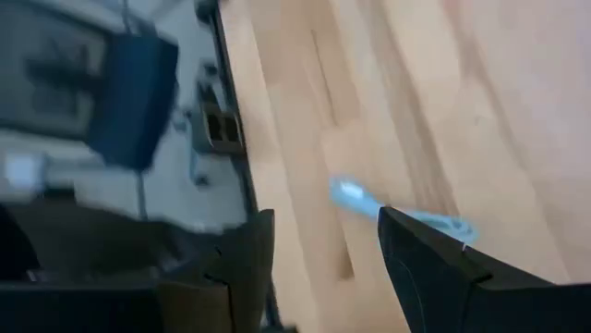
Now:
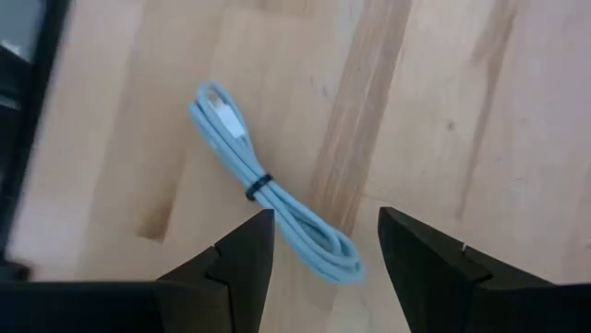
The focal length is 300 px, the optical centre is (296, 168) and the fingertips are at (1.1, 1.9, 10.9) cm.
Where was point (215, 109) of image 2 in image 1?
[342, 188]
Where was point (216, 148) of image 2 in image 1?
[353, 207]
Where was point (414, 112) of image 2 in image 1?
[450, 124]
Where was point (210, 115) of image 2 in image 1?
[341, 193]
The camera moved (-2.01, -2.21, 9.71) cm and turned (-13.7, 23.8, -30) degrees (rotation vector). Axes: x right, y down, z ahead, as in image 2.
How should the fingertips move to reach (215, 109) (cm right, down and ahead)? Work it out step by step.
In image 1: (342, 188)
Lens distortion: small
Without the rotation = (342, 188) rotated by (13.7, -23.8, 30) degrees = (223, 105)
Disparity in x = 223 - 215 = 8 px, too small to triangulate
Estimated depth ≈ 13.4 cm
Right of the camera = (x - centre x) · depth / focal length = (215 - 296) · 13.4 / 300 = -3.6 cm
Down from the camera = (y - centre y) · depth / focal length = (109 - 168) · 13.4 / 300 = -2.6 cm
Offset = (right, down, depth) - fingertips = (-3.6, -2.6, 13.4) - (1.1, 1.9, 10.9) = (-4.7, -4.5, 2.5) cm
Between the fingers? no
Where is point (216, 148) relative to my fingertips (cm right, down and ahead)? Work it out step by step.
In image 1: (353, 207)
Lens distortion: small
Without the rotation = (353, 207) rotated by (13.7, -23.8, 30) degrees = (223, 128)
Disparity in y = 128 - 148 = -20 px
Pixels from centre = 128 - 168 = -40 px
Depth = (focal length · move down - pixels from centre · move ahead) / disparity = (300 · (-2.21) - (-40) · 9.71) / (-20) = (-663 - (-388.4)) / (-20) = -274.6 / (-20) = 13.7 cm
Right of the camera = (x - centre x) · depth / focal length = (216 - 296) · 13.7 / 300 = -3.7 cm
Down from the camera = (y - centre y) · depth / focal length = (148 - 168) · 13.7 / 300 = -0.9 cm
Offset = (right, down, depth) - fingertips = (-3.7, -0.9, 13.7) - (1.1, 1.9, 10.9) = (-4.8, -2.8, 2.8) cm
Between the fingers? no
